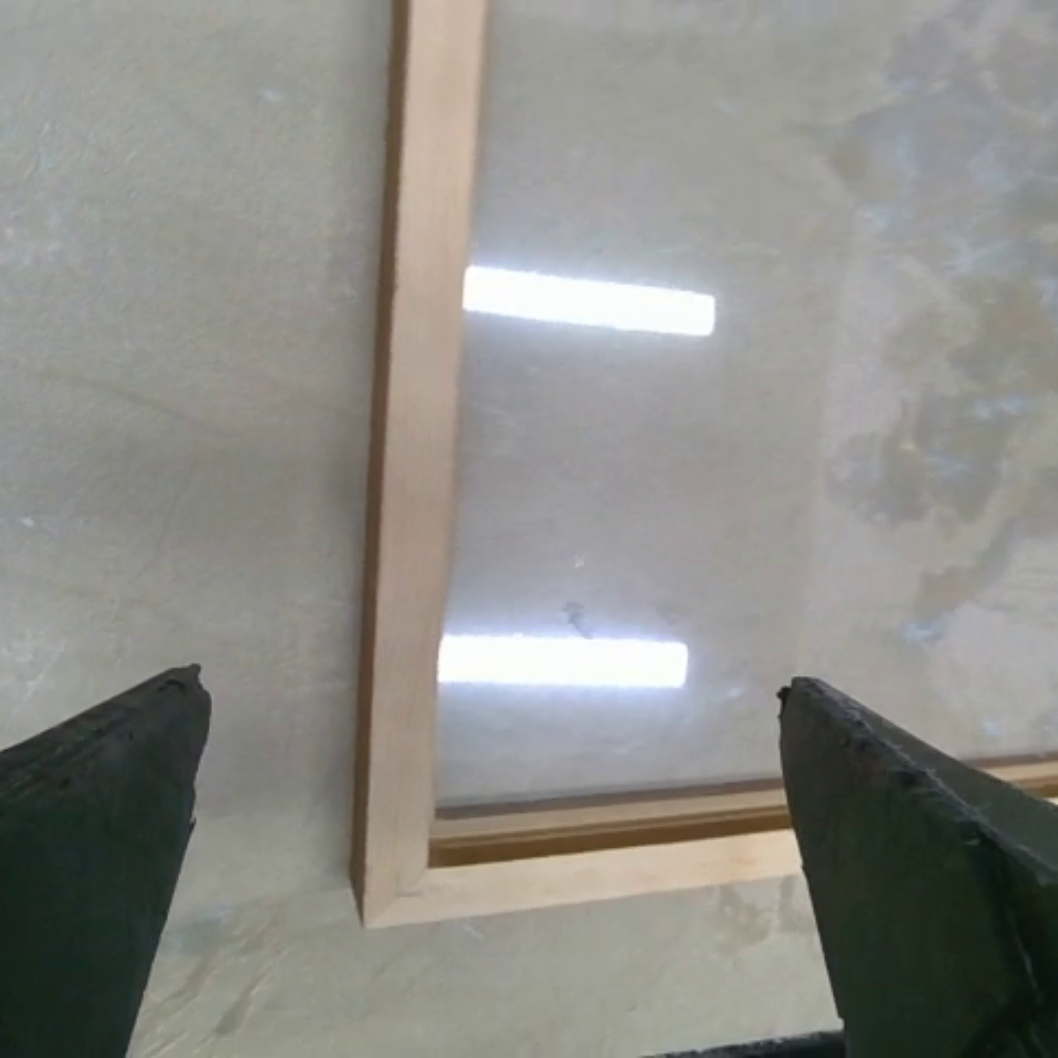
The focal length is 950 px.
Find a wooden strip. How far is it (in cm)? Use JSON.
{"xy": [437, 60], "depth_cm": 19.9}
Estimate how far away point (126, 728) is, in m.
0.116
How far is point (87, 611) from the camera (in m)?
0.205
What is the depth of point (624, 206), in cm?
22.1
